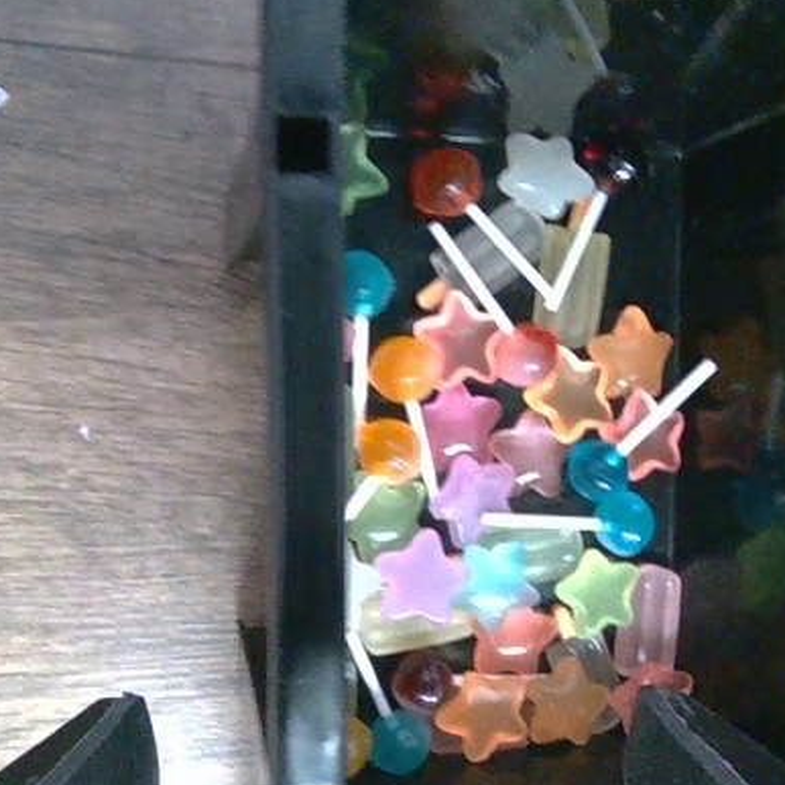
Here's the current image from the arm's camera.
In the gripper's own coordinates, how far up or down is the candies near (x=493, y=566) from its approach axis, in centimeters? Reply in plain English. The TCP, moving up or down in the end effector's frame to center on the candies near (x=493, y=566), needs to go 2.9 centimetres down.
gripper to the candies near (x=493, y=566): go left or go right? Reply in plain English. To grasp the candies near (x=493, y=566), the jaws have to slide right.
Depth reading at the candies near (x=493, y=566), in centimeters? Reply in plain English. Relative to the camera, the candies near (x=493, y=566) sit at a depth of 18.2 centimetres.
